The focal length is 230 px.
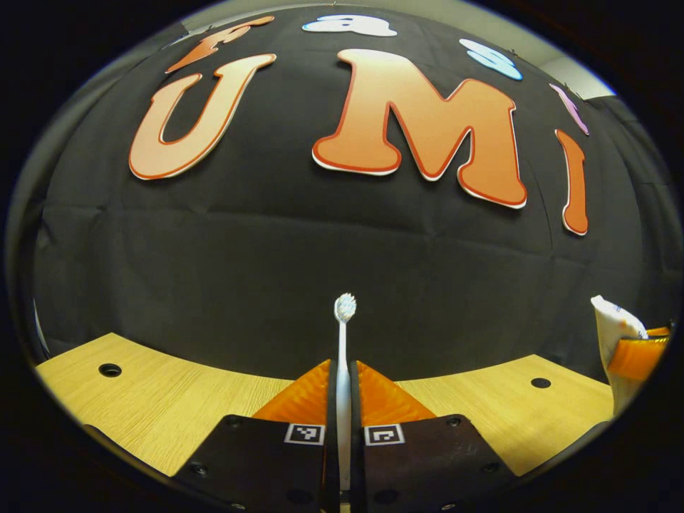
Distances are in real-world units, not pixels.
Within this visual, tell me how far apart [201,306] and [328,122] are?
1.232 ft

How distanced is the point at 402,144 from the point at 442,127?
3.41 inches

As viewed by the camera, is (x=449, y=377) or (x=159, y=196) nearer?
(x=159, y=196)

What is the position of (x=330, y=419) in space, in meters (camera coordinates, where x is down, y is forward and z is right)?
(0.074, 0.069, -0.004)

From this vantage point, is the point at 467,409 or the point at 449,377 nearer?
the point at 467,409

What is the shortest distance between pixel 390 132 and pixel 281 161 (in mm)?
166

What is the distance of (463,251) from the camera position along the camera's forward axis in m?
0.332

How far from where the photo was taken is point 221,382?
0.306m

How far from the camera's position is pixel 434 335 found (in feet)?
1.164

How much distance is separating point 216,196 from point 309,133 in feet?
0.557

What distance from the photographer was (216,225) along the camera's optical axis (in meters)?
0.292

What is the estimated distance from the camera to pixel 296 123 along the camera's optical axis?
27.8cm

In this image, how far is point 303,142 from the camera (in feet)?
0.930

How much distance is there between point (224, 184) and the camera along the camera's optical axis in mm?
284

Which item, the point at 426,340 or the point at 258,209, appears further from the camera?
the point at 426,340

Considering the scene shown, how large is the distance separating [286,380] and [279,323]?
138mm

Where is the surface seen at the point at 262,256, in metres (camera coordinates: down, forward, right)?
(-0.001, 0.305, -0.111)

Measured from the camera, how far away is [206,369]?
33.2cm

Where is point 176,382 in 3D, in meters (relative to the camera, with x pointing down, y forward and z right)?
(0.252, 0.260, -0.292)

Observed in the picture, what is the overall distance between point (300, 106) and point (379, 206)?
8.57 inches

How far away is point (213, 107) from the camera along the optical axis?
0.257 metres
